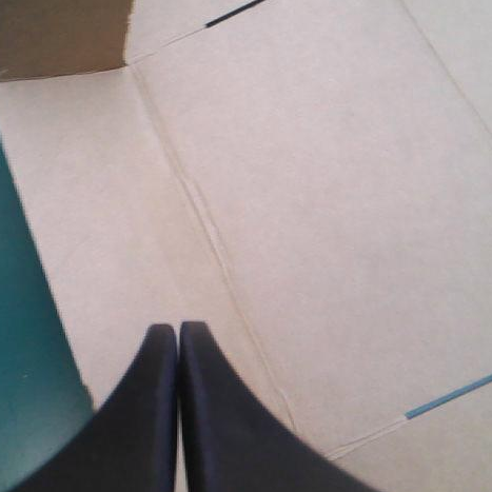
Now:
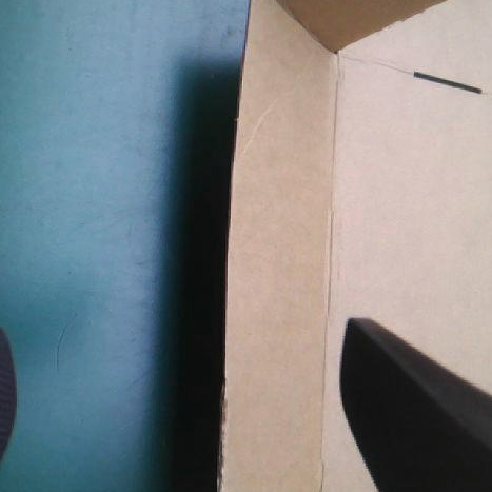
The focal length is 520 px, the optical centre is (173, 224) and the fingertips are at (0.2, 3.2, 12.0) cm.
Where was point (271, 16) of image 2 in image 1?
[21, 94]
